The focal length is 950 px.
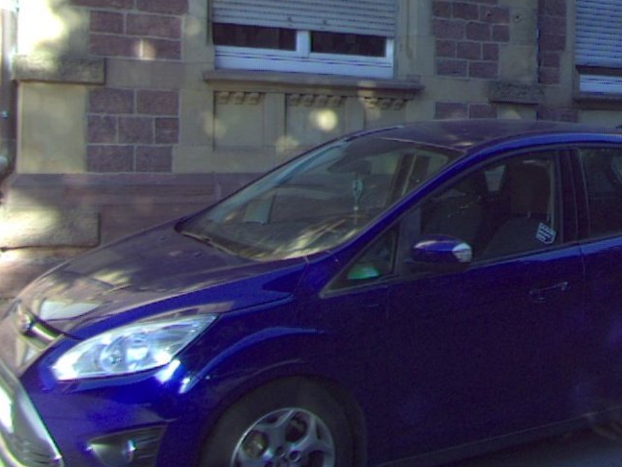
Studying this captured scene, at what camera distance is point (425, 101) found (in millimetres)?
7962

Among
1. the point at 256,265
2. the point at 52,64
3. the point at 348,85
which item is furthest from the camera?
the point at 348,85

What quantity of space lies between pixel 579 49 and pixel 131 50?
4624mm

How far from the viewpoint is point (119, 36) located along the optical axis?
6879 millimetres

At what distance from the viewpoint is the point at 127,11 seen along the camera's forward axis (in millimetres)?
6890

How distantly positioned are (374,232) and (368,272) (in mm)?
168

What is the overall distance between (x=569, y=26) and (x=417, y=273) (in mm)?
5650

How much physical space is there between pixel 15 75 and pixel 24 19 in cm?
38

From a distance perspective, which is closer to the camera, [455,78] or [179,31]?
[179,31]

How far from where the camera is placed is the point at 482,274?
13.7 feet

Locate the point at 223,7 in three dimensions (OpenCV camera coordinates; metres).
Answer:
(-0.68, -1.70, 7.38)

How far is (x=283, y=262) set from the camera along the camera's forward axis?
3863 mm

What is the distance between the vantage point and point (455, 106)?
8.07 metres

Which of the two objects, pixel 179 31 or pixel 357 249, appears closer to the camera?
pixel 357 249

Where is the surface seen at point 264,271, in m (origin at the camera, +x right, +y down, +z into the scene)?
(-0.18, 0.14, 3.80)

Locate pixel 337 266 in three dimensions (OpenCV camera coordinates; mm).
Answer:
(117, 128, 3908)

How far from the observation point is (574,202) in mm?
4476

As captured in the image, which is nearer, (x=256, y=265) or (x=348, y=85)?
(x=256, y=265)

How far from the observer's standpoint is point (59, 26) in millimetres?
6711

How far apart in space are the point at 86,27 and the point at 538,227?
3784mm

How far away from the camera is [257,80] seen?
287 inches

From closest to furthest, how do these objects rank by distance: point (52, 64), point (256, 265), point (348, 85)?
1. point (256, 265)
2. point (52, 64)
3. point (348, 85)

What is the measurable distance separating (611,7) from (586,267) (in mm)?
5738
